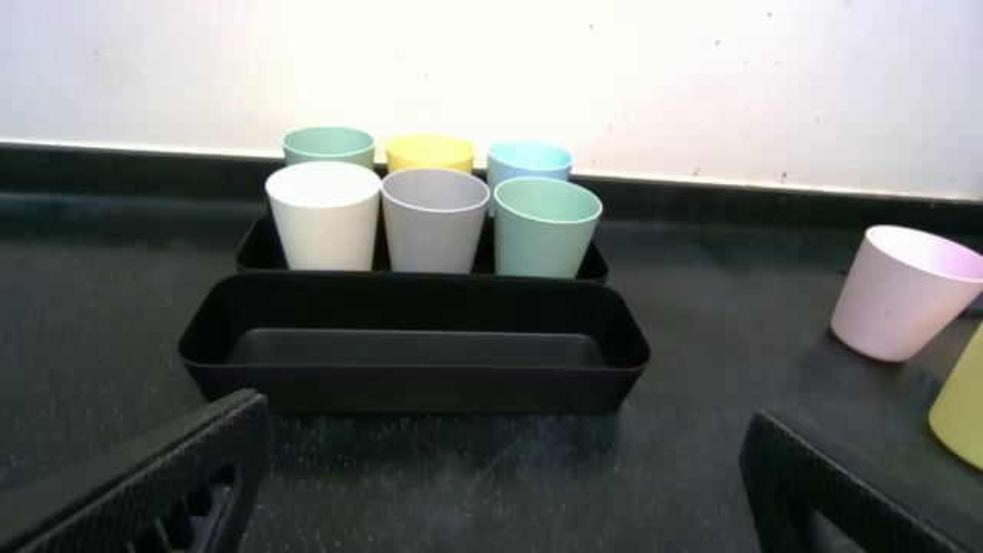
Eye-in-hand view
If the robot picked up the yellow cup at column 957, row 409 and carried it over to the pale pink plastic cup at column 913, row 284, would it move up or down in the image?
A: up B: down
Answer:
A
Would the pale pink plastic cup at column 913, row 284 need to be nudged right or left to be horizontally centred in the image?
A: right B: left
Answer:
B
Assess: is the grey cup at column 424, row 238 narrow enough for a finger spread of 10 centimeters?
A: Yes B: No
Answer:
A
